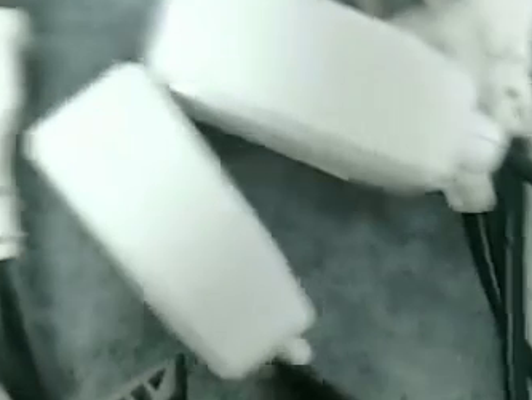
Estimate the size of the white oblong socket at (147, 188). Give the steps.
Actual size ≈ 4.7 cm
Edges: (74, 96), (282, 356)
Size in pixels = √((282 − 74)² + (356 − 96)²) = 333 px
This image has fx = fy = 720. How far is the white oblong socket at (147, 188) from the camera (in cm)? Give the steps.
Distance = focal length × actual size ÷ size in pixels = 720 × 4.7 ÷ 333 = 10.2 cm
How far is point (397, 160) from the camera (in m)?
0.101
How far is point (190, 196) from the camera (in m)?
0.099
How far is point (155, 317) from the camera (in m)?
0.117
